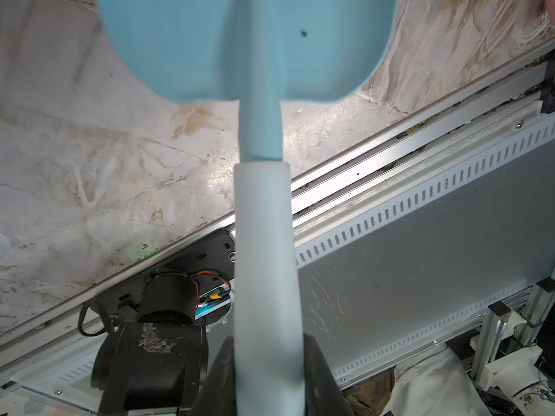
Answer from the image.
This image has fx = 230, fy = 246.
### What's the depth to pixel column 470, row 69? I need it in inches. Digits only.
10.3

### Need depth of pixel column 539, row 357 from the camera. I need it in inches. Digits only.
27.2

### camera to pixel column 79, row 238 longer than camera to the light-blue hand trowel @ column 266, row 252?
yes

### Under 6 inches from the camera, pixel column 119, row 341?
no

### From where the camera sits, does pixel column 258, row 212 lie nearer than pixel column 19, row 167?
yes

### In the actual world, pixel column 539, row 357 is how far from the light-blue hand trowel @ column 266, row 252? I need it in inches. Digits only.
42.0

